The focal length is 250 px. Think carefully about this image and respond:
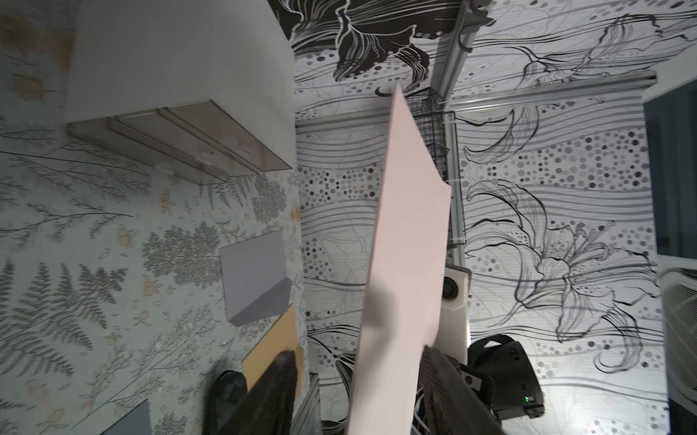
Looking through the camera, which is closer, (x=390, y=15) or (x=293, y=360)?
(x=293, y=360)

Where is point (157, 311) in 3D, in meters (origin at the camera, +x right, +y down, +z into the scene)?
(-0.219, 0.101, 0.293)

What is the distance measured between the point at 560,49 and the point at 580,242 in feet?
1.490

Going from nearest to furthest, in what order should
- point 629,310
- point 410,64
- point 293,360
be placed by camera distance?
point 293,360, point 410,64, point 629,310

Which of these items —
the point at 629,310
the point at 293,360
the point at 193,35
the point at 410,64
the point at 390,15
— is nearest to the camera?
the point at 293,360

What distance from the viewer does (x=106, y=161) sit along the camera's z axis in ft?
0.827

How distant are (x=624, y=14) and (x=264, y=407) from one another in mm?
722

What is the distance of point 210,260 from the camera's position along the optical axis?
0.378 m

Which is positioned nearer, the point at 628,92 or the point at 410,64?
the point at 410,64

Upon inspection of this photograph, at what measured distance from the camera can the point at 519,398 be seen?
245mm

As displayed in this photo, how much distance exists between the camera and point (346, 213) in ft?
2.570

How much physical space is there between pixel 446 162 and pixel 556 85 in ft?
1.092

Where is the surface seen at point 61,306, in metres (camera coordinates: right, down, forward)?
(-0.238, 0.069, 0.214)

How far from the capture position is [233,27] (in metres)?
0.225

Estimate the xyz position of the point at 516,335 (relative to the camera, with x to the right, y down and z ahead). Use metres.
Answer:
(0.467, 0.309, 0.682)

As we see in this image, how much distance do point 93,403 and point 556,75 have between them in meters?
0.963

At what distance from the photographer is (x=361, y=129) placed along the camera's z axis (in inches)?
30.53

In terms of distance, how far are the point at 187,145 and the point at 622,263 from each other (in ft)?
3.191

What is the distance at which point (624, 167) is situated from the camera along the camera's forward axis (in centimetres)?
63.6

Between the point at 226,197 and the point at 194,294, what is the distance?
150 millimetres

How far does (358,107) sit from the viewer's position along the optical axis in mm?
718

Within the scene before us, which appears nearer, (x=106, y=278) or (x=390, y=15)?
(x=106, y=278)

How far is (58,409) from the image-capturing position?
208 millimetres
